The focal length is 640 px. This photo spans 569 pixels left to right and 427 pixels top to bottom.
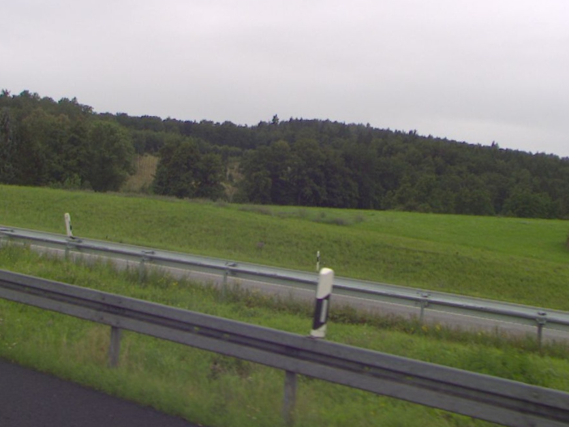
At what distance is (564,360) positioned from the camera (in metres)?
10.1

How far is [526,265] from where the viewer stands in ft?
108

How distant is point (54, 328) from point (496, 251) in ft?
105

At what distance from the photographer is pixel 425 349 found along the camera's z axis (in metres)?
8.90

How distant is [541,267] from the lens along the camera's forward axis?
32960mm

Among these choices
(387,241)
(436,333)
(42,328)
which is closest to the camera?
(42,328)

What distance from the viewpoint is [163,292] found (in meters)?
12.0

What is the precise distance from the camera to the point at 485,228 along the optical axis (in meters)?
54.0

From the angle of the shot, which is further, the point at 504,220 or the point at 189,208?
the point at 504,220

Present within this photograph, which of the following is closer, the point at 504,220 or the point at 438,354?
the point at 438,354

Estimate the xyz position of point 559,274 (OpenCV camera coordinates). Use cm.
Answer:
(1318, 285, 3192)

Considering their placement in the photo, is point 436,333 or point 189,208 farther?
point 189,208

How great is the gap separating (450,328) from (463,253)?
2329 cm

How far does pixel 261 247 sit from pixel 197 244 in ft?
12.5

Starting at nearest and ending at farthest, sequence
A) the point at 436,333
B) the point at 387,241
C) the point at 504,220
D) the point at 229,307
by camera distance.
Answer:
the point at 229,307 < the point at 436,333 < the point at 387,241 < the point at 504,220

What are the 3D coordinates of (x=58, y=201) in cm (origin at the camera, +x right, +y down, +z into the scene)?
(-1622, -81, 4517)

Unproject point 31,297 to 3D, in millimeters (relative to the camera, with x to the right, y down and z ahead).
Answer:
(-2735, 871, 6755)

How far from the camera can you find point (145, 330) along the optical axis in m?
5.98

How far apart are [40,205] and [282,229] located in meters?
18.1

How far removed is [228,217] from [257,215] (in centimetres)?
204

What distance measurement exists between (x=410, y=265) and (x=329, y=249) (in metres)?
4.54

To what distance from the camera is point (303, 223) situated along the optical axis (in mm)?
40055

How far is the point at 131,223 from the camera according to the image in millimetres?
40171
